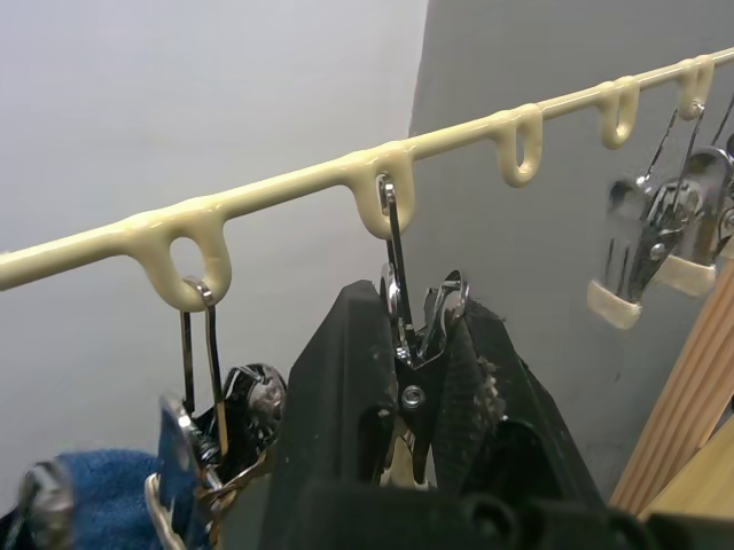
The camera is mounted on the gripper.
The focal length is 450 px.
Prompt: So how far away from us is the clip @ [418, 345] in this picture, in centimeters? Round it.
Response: Its depth is about 9 cm.

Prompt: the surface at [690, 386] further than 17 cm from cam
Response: yes

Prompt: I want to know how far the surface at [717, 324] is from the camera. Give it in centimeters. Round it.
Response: About 37 cm from the camera.

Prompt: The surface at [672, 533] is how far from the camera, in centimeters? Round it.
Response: It's about 5 cm away.

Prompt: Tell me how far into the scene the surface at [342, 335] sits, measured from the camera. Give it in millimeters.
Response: It's 77 mm away.

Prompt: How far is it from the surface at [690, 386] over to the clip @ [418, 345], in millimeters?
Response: roughly 430 mm

